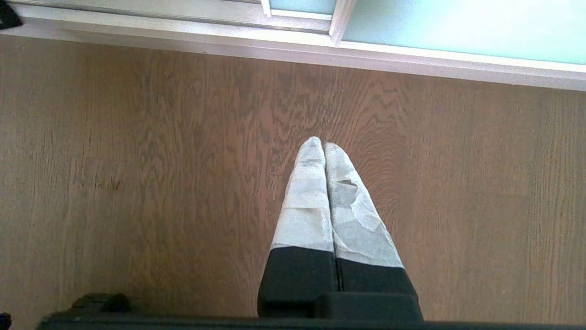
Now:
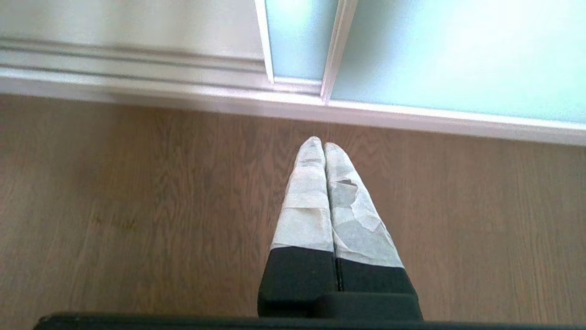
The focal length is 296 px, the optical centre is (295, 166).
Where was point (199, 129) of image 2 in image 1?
[184, 75]
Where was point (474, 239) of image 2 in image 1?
[494, 203]
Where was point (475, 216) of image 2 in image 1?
[498, 178]
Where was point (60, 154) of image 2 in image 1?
[24, 106]
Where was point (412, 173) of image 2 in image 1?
[432, 129]
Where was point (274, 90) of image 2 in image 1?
[273, 26]
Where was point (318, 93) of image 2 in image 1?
[327, 32]
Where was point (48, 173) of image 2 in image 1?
[15, 129]
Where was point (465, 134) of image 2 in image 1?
[500, 82]
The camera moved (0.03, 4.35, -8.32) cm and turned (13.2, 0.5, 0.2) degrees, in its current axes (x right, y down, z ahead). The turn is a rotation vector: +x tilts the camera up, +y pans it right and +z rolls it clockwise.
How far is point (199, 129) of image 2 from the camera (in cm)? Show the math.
In image 1: (184, 75)
Lens distortion: small
With the camera's turn undone = (184, 75) rotated by (-13.2, -0.5, -0.2) degrees = (186, 146)
Parallax in y = 146 − 129 = 17 px
Pixels from centre = 146 − 166 = -20 px
Depth = (focal length × move down − pixels from centre × move ahead) / parallax = (296 × 4.35 − (-20) × (-8.32)) / 17 = (1287.6 − 166.4) / 17 = 1121.2 / 17 = 66.0 cm
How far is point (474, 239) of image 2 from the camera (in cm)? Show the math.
In image 1: (494, 203)
Lens distortion: small
With the camera's turn undone = (494, 203) rotated by (-13.2, -0.5, -0.2) degrees = (502, 274)
Parallax in y = 274 − 239 = 35 px
Pixels from centre = 274 − 166 = 108 px
Depth = (focal length × move down − pixels from centre × move ahead) / parallax = (296 × 4.35 − 108 × (-8.32)) / 35 = (1287.6 − (-898.56)) / 35 = 2186.16 / 35 = 62.5 cm
